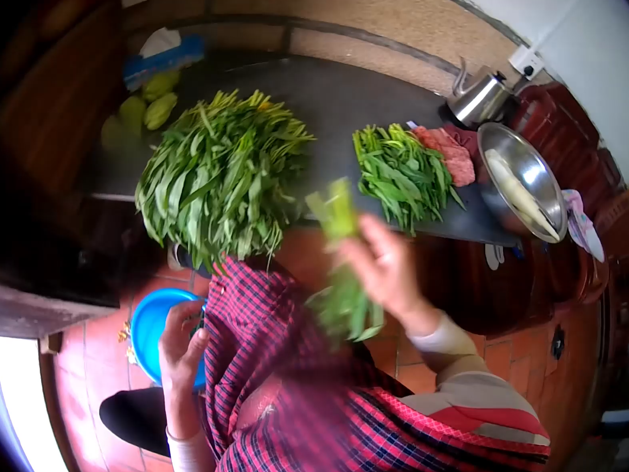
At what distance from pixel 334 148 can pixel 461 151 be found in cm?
32.6

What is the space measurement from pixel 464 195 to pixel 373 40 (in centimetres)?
48.3

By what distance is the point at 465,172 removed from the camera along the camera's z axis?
1.574 feet

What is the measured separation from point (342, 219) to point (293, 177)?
207 mm

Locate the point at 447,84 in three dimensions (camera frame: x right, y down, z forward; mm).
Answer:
(406, -474, 579)

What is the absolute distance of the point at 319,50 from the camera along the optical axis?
54.6 centimetres

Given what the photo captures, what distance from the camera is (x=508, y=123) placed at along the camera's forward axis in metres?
0.535

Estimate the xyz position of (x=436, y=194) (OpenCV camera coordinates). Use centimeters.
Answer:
(24.9, -8.7, 45.9)

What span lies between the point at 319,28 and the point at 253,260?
1.994 ft

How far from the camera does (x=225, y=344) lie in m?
0.472

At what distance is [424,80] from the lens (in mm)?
603

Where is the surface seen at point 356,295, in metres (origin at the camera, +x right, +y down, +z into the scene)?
(0.048, 0.069, 0.278)

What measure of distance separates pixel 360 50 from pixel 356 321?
2.220 feet

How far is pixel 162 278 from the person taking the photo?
794 millimetres

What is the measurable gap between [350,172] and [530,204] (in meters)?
0.432

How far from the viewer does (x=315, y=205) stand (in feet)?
0.820

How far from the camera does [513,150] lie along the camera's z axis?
47.0 centimetres

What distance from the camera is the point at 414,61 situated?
0.552 meters
